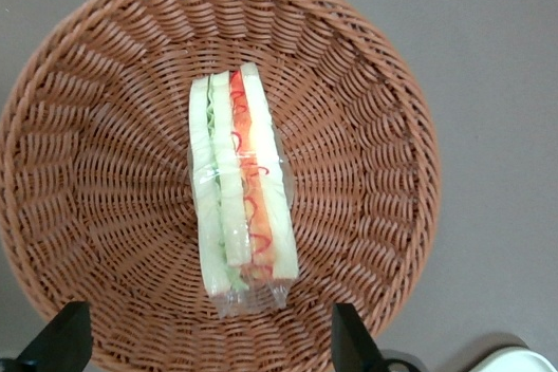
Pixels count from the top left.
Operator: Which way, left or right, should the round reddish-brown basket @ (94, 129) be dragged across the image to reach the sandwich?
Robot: right
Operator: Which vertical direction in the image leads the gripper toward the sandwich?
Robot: up
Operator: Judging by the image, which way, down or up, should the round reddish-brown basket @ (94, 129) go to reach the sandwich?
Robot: down
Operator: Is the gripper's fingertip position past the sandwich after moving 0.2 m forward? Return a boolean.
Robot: true
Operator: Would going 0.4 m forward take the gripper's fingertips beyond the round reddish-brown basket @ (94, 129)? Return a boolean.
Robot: true
